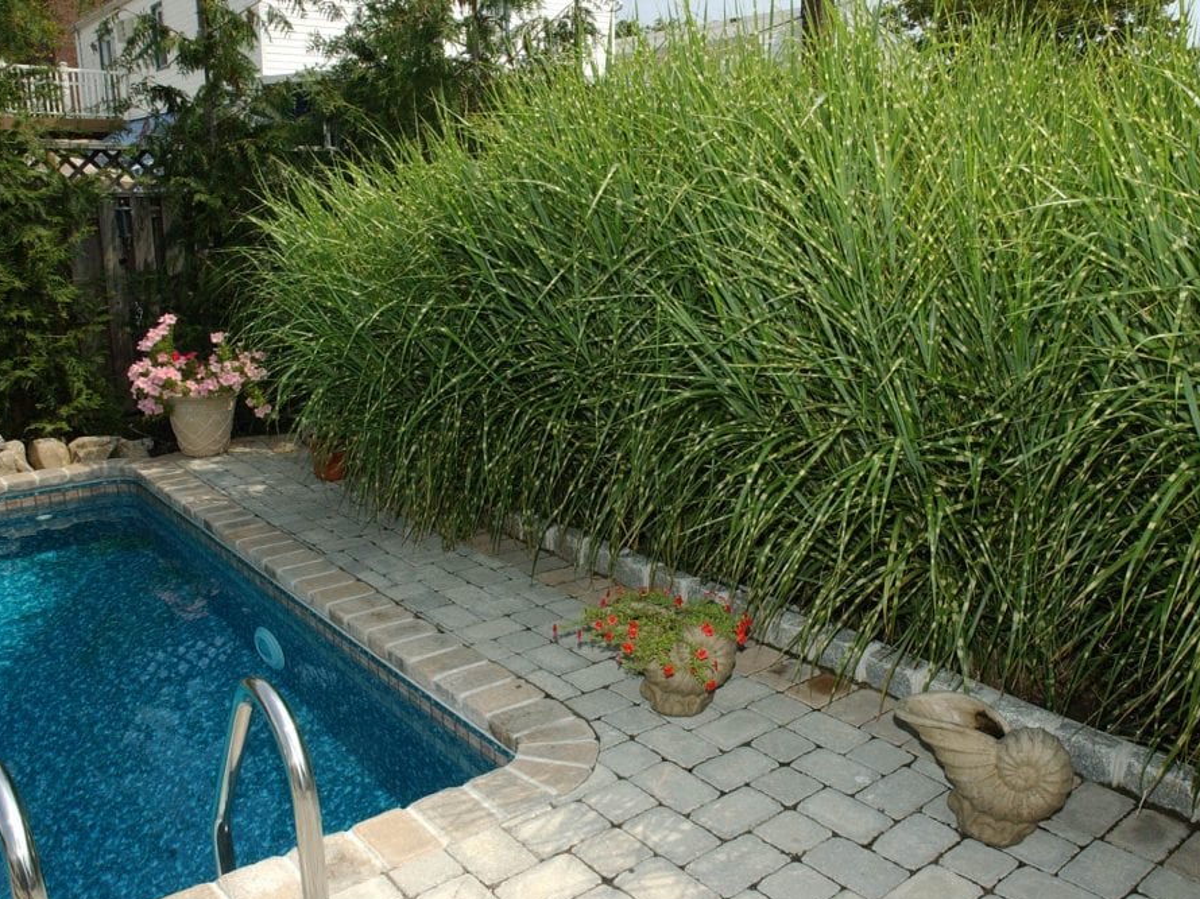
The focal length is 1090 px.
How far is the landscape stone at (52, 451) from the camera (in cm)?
740.6
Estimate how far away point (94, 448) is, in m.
7.52
